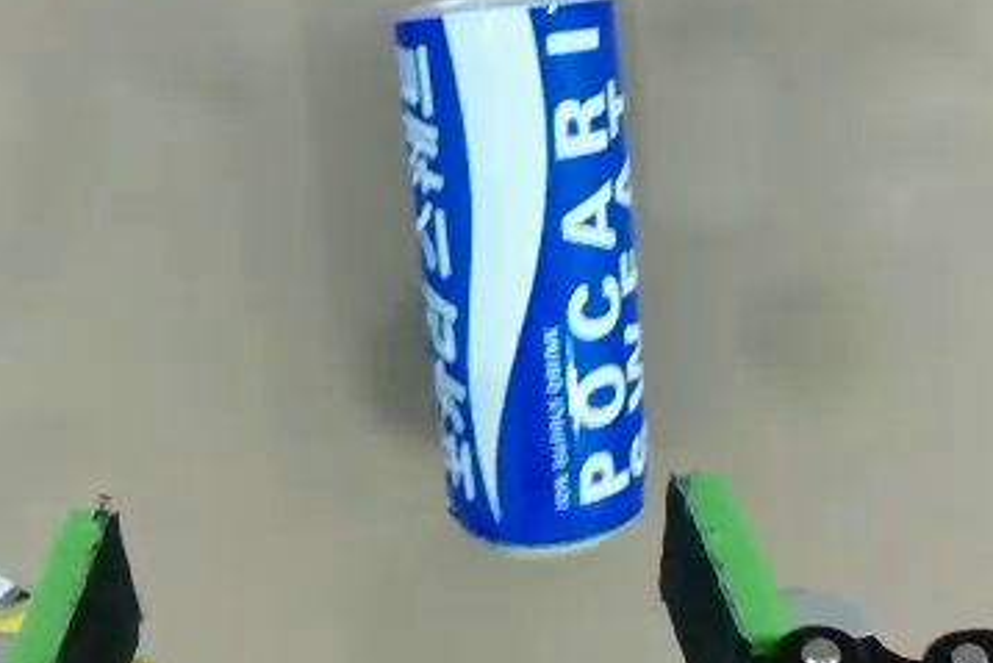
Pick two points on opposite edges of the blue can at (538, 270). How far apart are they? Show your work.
True size ≈ 5.0 cm
Endpoints: (424, 281), (637, 262)
Size in the image = √((637 − 424)² + (281 − 262)²) = 214 px
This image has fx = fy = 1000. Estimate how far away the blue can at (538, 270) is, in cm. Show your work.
Distance = focal length × true size / size in the image = 1000 × 5.0 / 214 = 23.4 cm
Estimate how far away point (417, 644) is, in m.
0.30
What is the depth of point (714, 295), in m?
0.26
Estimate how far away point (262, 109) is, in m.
0.27
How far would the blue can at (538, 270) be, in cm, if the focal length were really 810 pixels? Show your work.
Distance = focal length × true size / size in the image = 810 × 5.0 / 214 = 18.9 cm
